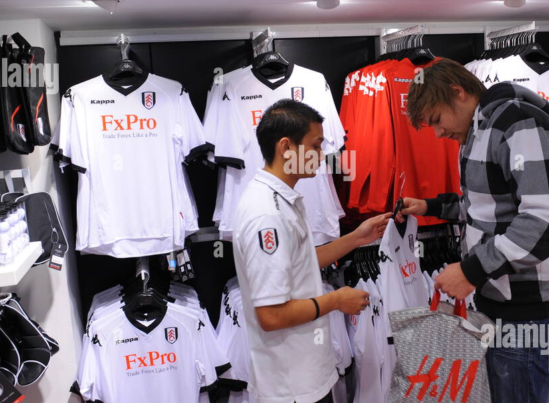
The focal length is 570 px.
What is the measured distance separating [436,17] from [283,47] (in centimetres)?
99

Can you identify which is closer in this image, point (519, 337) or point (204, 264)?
point (519, 337)

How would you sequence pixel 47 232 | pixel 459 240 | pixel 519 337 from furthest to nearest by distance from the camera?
pixel 459 240 → pixel 47 232 → pixel 519 337

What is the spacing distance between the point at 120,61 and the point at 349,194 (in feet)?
4.93

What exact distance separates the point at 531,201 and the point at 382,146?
4.54 feet

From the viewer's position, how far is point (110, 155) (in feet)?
10.2

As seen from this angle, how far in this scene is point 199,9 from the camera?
3.04m

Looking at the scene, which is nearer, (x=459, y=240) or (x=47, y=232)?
(x=47, y=232)

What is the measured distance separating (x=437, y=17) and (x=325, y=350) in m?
2.34

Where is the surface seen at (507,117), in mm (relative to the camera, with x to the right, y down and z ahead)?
(816, -295, 1950)

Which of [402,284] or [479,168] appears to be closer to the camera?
[479,168]

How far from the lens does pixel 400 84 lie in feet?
10.5

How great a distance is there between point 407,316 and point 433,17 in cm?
215

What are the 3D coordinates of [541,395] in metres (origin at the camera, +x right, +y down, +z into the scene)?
(0.98, 0.72, 2.05)

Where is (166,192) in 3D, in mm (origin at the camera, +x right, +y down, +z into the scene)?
(-569, -47, 3117)

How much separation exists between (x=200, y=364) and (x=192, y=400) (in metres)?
0.20

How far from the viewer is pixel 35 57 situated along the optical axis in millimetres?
2809

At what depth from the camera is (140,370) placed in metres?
3.12

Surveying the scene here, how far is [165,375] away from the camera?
3.13 meters

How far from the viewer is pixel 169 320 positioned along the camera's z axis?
313 cm

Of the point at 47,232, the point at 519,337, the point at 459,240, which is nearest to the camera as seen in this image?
the point at 519,337

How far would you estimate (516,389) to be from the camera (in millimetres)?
2039

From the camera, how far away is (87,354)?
310 cm
